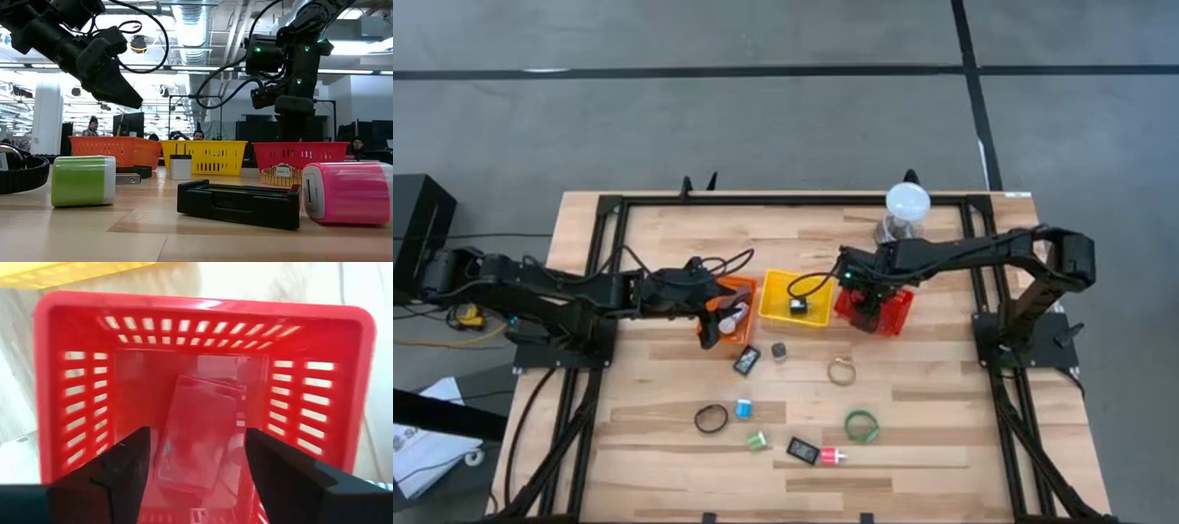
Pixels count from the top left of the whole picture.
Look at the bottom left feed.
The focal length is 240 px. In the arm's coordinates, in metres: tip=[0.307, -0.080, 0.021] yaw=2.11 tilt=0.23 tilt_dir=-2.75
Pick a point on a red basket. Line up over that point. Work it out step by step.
Red basket: pixel (72, 403)
Going straight down, the gripper lands at: (192, 421)
Gap right in the image ≈ -0.053 m
Gap up in the image ≈ 0.017 m
Image right, in the arm's axes = (cos(yaw), sin(yaw)) = (cos(2.11), sin(2.11)) = (-0.513, 0.858)
Image up, in the arm's axes = (-sin(yaw), cos(yaw)) = (-0.858, -0.513)
Move = gap right × image right + gap up × image up = -0.053 × (-0.513, 0.858) + 0.017 × (-0.858, -0.513) = (0.013, -0.054) m
New position = tip + move = (0.307, -0.080) + (0.013, -0.054) = (0.320, -0.134) m
Distance to move = √(0.013² + (-0.054)²) = 0.056 m
Already lined up (within 0.02 m)? 0.056 ≥ 0.02, so no
